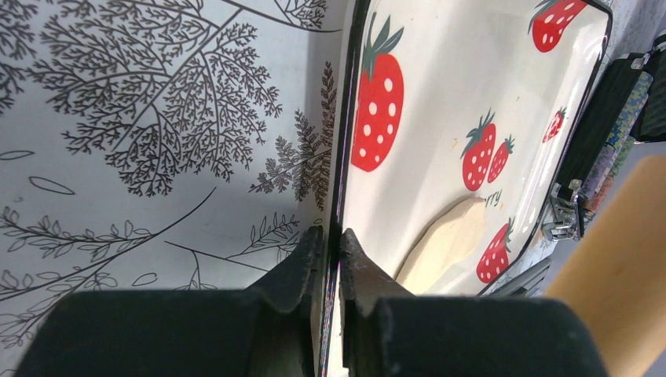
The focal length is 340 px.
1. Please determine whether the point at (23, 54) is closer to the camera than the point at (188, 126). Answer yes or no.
yes
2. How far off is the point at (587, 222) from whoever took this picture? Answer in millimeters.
572 millimetres
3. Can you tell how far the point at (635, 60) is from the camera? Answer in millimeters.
424 millimetres
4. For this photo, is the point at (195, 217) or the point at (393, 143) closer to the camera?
the point at (195, 217)
